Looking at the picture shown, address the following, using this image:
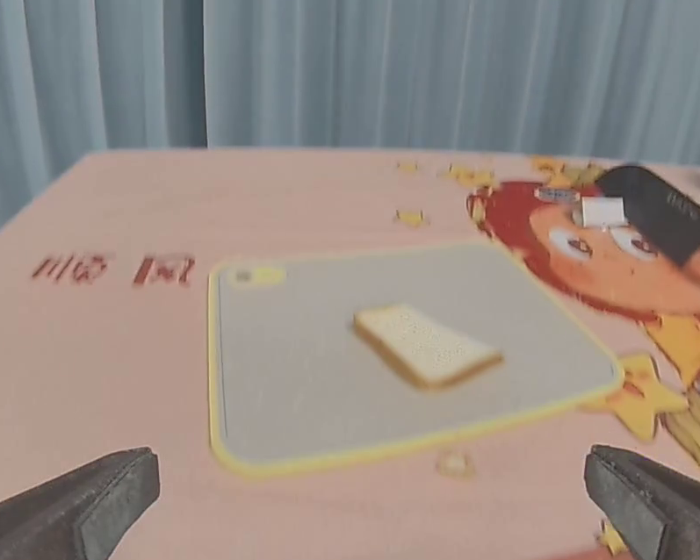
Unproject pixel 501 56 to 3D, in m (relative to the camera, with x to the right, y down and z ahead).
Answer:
(0.385, -0.564, 1.051)

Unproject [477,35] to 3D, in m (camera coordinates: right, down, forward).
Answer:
(0.315, -0.601, 1.016)

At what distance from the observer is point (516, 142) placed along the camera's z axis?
1.182 metres

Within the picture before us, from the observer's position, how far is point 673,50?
1.074m

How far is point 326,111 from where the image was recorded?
3.657 ft

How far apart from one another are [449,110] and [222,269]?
0.944 metres

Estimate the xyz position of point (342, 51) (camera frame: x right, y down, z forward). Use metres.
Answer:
(-0.021, -0.558, 1.040)

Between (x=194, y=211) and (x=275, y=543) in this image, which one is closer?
(x=275, y=543)

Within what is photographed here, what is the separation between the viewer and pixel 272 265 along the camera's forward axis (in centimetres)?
36.9

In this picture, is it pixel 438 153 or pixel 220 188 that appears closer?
pixel 220 188

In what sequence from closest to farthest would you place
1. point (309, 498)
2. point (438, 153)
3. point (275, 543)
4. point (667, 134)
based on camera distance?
point (275, 543) < point (309, 498) < point (438, 153) < point (667, 134)

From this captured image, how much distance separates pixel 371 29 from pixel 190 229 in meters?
0.818

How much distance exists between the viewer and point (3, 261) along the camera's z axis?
352 millimetres

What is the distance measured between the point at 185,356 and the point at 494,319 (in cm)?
21.0

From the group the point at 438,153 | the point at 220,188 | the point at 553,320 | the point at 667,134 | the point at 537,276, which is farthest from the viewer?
the point at 667,134

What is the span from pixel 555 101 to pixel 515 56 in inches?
7.80

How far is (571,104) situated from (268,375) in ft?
4.031

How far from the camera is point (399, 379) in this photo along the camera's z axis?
10.61 inches

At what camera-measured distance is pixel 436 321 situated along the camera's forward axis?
31.8 cm

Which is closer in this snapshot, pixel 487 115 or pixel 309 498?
pixel 309 498

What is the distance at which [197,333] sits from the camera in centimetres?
29.6

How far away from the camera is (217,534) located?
7.31 inches

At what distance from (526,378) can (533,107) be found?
1.085 meters
